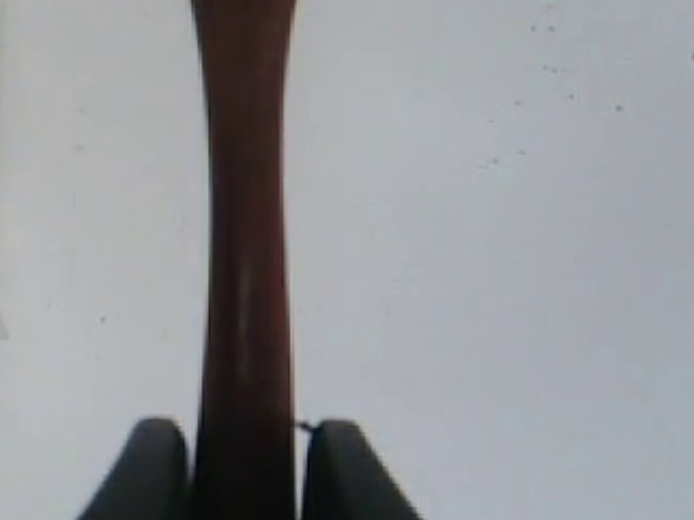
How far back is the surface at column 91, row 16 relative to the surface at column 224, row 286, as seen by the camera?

approximately 42.8 centimetres

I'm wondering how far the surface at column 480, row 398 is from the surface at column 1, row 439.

approximately 27.8 centimetres

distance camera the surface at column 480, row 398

approximately 56.5 centimetres

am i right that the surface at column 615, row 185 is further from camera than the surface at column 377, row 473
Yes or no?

yes

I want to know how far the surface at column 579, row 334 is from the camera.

approximately 54.8 centimetres

